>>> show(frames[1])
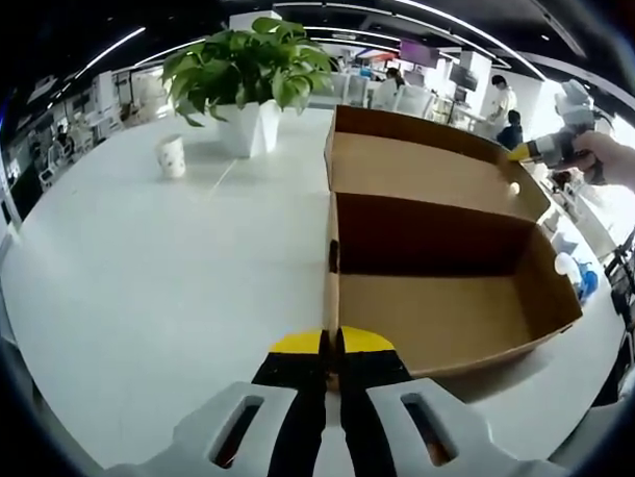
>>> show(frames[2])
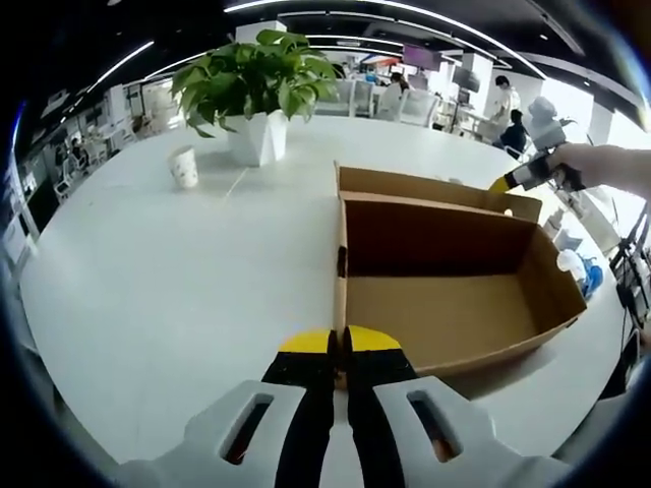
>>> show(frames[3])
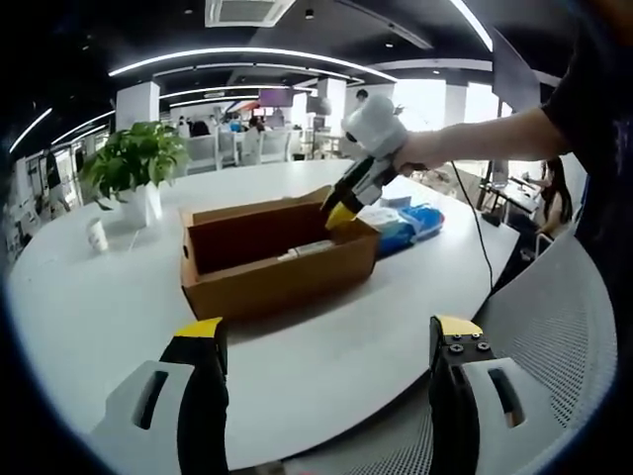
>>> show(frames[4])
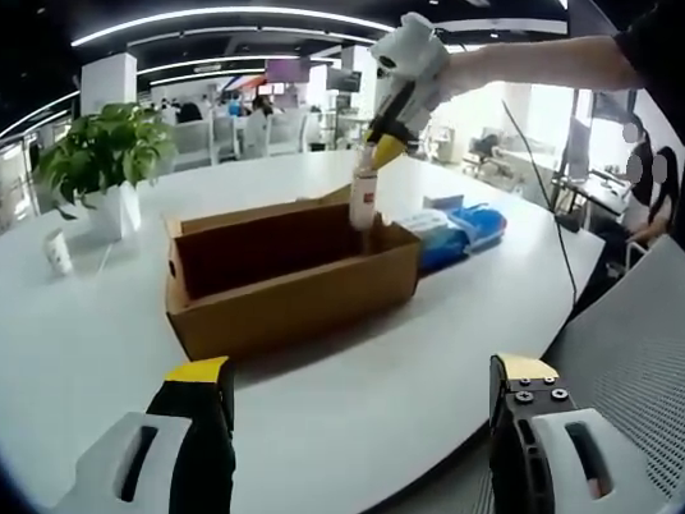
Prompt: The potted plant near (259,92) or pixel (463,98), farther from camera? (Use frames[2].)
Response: Pixel (463,98).

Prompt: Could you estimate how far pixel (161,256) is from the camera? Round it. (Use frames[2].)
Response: 25 centimetres.

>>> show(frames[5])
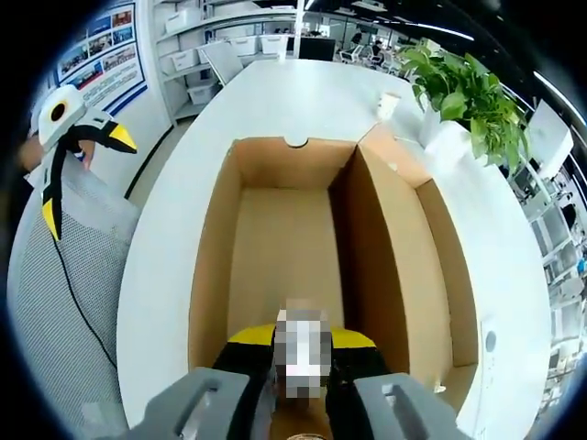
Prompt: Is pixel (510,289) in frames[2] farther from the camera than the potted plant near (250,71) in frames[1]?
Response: No.

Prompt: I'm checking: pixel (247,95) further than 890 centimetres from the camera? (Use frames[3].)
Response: No.

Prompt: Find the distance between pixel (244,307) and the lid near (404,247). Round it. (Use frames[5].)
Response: 17 centimetres.

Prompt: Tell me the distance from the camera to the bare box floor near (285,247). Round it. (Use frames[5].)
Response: 24 centimetres.

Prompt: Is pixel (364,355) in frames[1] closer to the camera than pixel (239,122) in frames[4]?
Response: Yes.

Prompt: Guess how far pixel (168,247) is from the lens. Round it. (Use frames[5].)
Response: 22 centimetres.

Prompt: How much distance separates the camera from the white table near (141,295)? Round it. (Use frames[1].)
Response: 20 centimetres.

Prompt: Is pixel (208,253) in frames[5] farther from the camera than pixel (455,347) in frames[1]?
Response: No.

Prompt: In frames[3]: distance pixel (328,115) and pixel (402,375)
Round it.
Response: 428 centimetres.

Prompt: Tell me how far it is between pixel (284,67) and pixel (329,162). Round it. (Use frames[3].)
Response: 522 centimetres.

